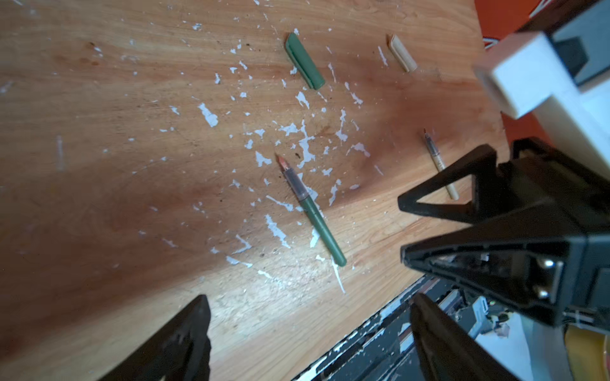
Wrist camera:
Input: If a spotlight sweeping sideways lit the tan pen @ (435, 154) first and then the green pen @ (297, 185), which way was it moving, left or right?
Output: left
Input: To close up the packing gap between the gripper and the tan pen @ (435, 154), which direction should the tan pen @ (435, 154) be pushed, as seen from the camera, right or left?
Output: left
